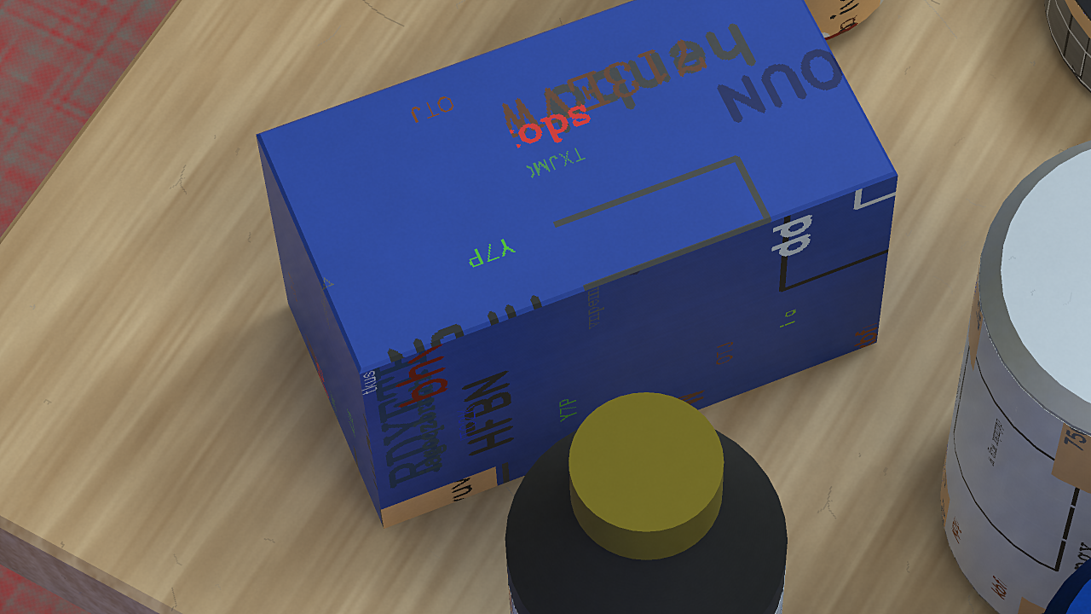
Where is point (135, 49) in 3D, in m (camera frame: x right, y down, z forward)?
(-0.198, -0.124, 1.644)

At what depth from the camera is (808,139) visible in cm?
73.6

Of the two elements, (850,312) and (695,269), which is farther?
(850,312)

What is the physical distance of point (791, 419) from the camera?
31.13 inches

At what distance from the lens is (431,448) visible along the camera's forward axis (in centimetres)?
75.4

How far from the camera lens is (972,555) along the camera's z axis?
75.4 centimetres

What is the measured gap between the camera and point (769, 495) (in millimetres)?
688

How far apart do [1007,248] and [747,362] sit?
0.109 metres

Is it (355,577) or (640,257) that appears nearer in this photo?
(640,257)

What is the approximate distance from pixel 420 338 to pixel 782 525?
8.8cm

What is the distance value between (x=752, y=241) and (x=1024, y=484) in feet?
0.261

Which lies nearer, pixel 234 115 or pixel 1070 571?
pixel 1070 571

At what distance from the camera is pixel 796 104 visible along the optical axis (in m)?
0.740

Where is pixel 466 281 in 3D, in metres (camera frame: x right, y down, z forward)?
(-0.017, -0.005, 0.721)

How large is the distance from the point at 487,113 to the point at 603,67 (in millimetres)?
28

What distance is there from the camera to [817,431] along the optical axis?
78.9 cm

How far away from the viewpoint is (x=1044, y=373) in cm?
67.2
